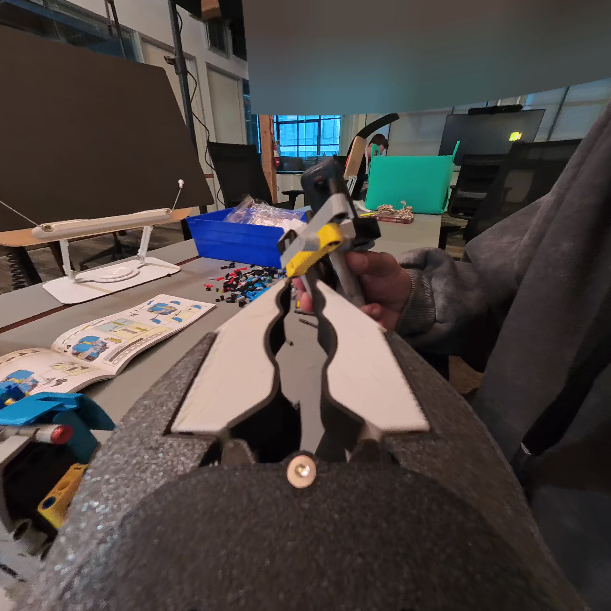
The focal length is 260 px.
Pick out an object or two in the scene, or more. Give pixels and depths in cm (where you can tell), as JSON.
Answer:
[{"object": "grey table", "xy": [185, 347]}, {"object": "open instruction booklet", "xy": [109, 337], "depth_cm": 34.8}, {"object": "blue bin", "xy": [238, 238], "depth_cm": 61.3}, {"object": "white stand", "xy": [109, 274], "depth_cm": 55.7}]

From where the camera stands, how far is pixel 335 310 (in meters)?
0.106

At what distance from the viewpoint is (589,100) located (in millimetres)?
4387

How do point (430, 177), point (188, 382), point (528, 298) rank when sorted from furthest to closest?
point (430, 177) → point (528, 298) → point (188, 382)

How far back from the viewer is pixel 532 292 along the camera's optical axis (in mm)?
202

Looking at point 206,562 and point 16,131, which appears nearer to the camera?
point 206,562

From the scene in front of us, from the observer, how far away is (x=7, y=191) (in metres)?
0.369

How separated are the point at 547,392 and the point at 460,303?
124 mm

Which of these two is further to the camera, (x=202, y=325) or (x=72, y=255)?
(x=72, y=255)

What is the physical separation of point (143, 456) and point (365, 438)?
5.3cm

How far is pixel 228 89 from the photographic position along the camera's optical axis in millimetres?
4906

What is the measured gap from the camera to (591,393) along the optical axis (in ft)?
0.534

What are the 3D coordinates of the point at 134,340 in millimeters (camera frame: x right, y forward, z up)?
(-230, 344, -47)

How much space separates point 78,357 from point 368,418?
0.403m

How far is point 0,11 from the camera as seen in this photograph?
8.487 ft

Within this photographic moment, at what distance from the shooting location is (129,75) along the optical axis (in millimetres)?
500

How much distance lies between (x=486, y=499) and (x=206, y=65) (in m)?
6.141

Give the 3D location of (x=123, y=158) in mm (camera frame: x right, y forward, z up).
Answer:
(-341, 482, 276)
